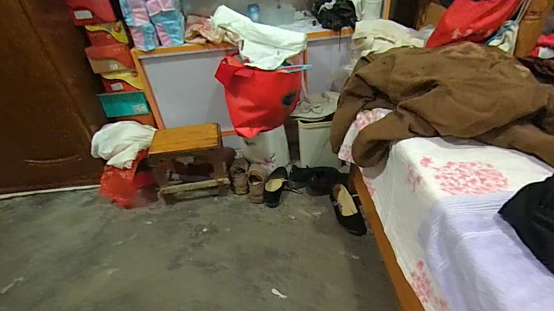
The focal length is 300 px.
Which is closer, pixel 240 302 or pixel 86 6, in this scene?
pixel 240 302

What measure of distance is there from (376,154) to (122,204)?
1102mm

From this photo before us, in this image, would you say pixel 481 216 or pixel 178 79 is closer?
pixel 481 216

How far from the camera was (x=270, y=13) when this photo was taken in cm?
141.2

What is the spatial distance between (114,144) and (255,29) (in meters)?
0.81

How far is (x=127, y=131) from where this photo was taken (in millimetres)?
1395

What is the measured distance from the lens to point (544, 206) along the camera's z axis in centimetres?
52.7

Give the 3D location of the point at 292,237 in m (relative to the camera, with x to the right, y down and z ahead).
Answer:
(0.059, 0.324, 1.190)

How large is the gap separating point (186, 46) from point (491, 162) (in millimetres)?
1180

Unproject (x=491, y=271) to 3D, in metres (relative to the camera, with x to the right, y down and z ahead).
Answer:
(0.361, 0.195, 0.505)

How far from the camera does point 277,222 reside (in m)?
1.25

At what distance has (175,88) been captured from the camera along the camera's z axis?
4.643 ft

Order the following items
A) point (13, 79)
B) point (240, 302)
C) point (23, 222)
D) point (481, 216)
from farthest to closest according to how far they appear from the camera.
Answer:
1. point (23, 222)
2. point (13, 79)
3. point (240, 302)
4. point (481, 216)

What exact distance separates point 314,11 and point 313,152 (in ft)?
2.22

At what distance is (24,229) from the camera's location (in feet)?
4.22

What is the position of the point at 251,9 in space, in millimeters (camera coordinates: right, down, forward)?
(-114, -665, 1366)

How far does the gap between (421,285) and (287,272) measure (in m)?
0.51

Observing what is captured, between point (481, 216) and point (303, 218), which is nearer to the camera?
point (481, 216)

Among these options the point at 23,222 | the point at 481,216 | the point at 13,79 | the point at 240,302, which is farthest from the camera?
the point at 23,222

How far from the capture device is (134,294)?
1.07 meters

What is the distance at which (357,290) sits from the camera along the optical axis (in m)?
1.00

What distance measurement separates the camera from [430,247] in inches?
25.11

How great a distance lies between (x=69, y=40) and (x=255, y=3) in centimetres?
81.1
